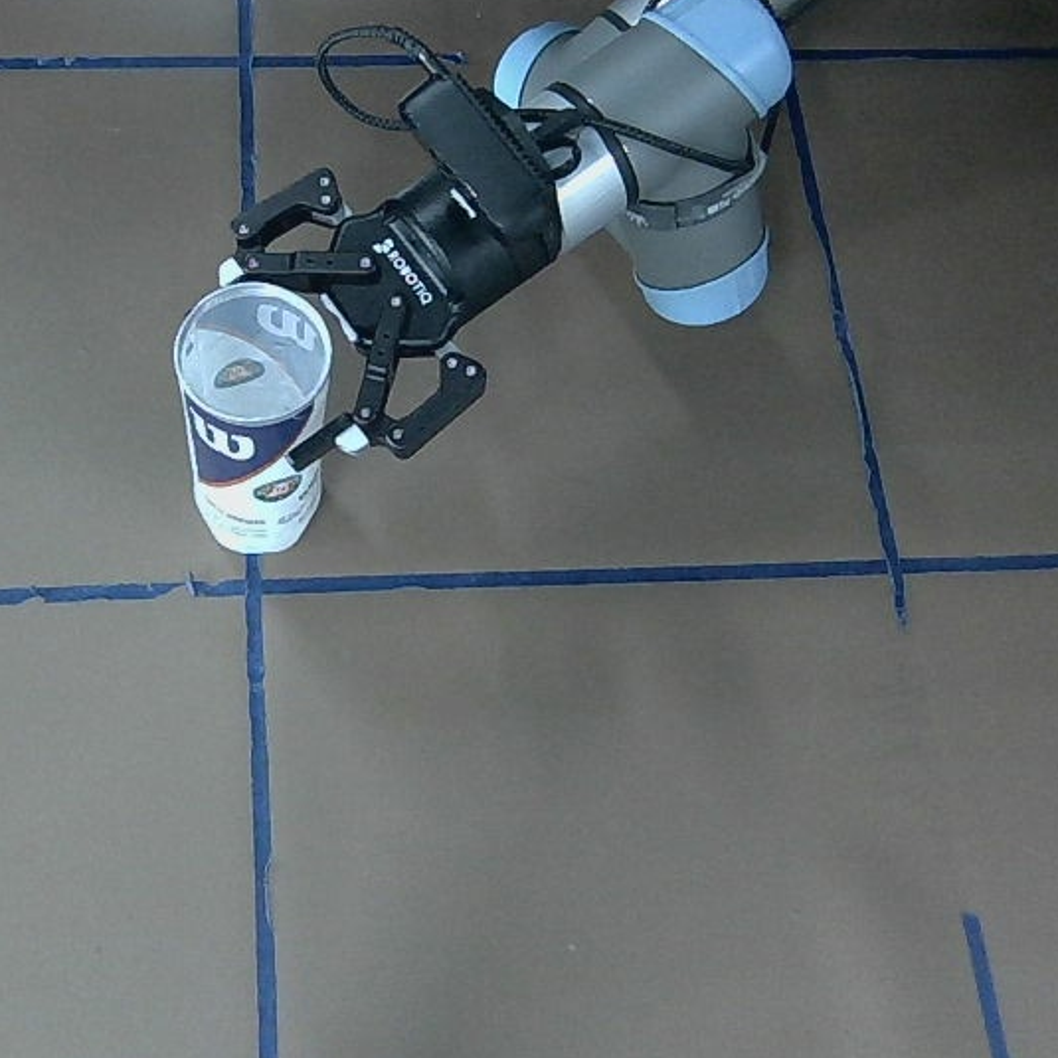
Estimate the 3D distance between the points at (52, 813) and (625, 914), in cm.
32.9
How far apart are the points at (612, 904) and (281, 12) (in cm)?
65.8
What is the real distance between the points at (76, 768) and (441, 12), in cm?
60.3
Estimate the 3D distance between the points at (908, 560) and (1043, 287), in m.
0.24
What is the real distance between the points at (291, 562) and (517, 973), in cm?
26.7
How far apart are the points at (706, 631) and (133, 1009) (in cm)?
39.9
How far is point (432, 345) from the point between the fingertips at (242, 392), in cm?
9.8
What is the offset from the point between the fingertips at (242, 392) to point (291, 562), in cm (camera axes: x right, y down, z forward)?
1.9, 10.1, 15.2
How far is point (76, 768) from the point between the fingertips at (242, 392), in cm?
25.8
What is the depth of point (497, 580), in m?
0.84
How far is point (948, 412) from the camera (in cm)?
91.2
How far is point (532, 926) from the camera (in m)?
0.76
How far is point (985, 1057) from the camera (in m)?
0.74
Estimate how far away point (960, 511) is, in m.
0.88
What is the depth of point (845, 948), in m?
0.76
